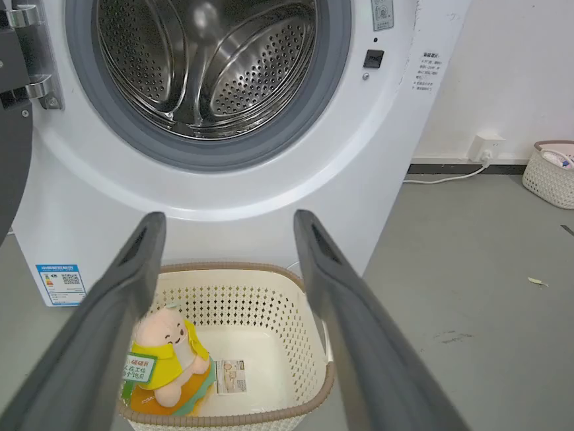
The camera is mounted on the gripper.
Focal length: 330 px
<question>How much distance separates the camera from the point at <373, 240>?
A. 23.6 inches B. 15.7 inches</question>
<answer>A</answer>
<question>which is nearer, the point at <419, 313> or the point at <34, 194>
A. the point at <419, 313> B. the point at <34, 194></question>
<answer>B</answer>
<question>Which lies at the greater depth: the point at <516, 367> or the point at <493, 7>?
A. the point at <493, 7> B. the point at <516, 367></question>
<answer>A</answer>
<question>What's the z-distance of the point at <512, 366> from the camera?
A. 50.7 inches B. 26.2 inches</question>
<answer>B</answer>
